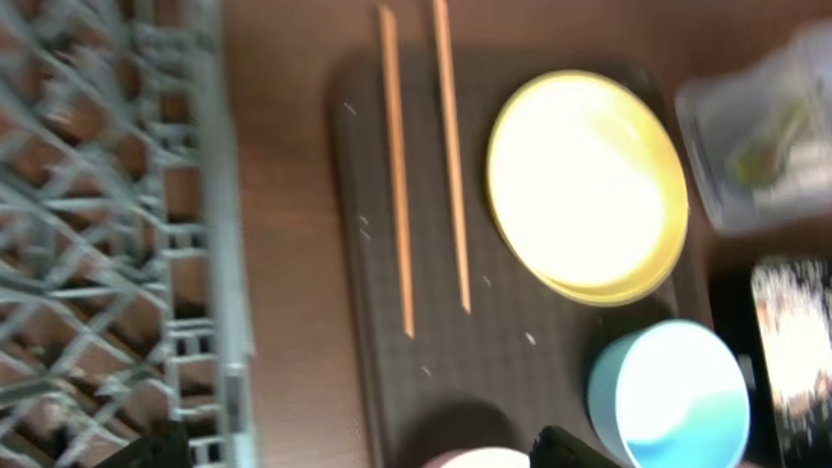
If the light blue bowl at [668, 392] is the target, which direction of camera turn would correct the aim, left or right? right
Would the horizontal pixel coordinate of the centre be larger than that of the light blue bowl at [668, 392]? no
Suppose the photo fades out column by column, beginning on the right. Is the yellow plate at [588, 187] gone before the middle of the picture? yes
